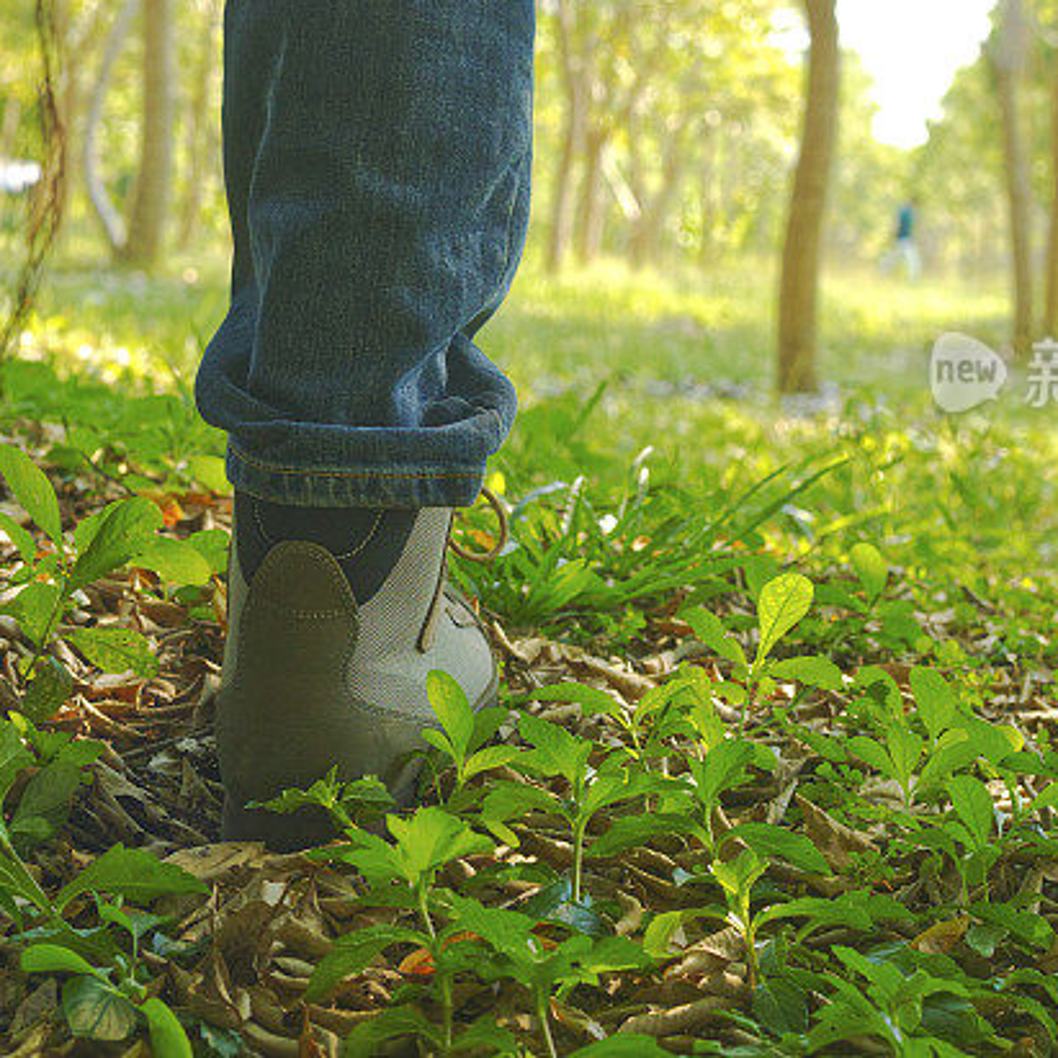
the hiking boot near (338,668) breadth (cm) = 10.9
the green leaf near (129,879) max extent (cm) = 5.9
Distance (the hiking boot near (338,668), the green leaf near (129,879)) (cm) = 13.4
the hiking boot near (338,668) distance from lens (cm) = 83.4
